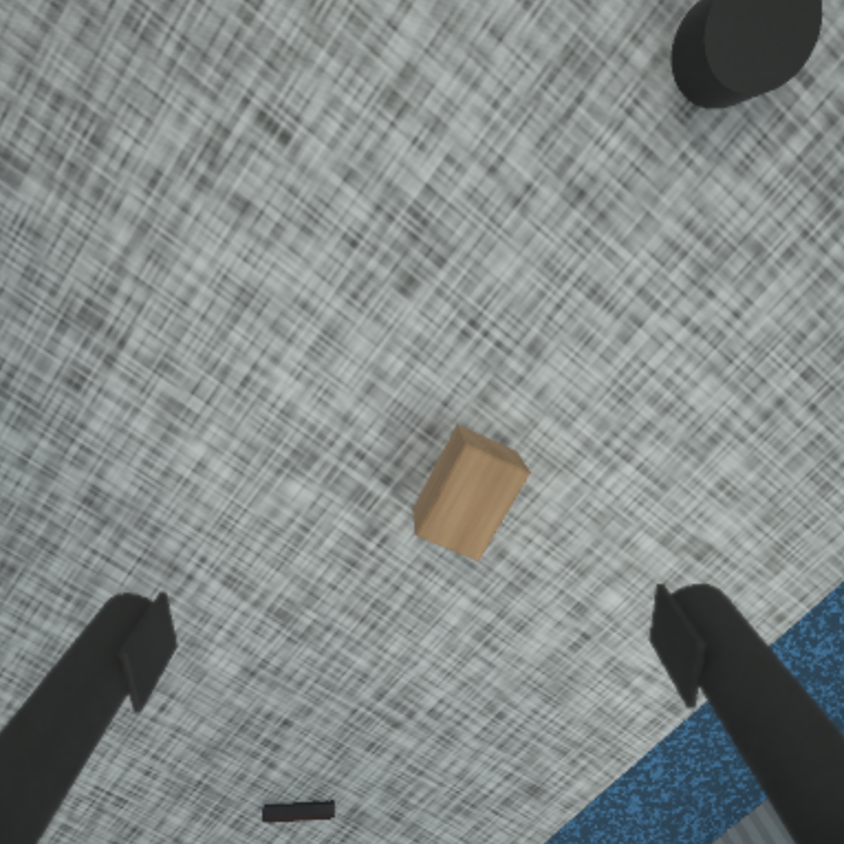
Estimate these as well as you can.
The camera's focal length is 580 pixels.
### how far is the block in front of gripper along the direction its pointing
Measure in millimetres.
111 millimeters

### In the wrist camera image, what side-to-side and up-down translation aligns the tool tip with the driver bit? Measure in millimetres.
left: 57 millimeters; down: 219 millimeters

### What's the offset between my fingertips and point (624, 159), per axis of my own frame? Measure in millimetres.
right: 77 millimeters; up: 92 millimeters; forward: 143 millimeters

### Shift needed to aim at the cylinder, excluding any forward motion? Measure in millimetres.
right: 103 millimeters; up: 125 millimeters

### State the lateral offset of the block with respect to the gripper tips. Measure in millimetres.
right: 22 millimeters

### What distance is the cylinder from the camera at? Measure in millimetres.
178 millimeters

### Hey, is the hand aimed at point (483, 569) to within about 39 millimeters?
no

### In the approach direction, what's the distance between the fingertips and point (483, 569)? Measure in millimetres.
136 millimeters

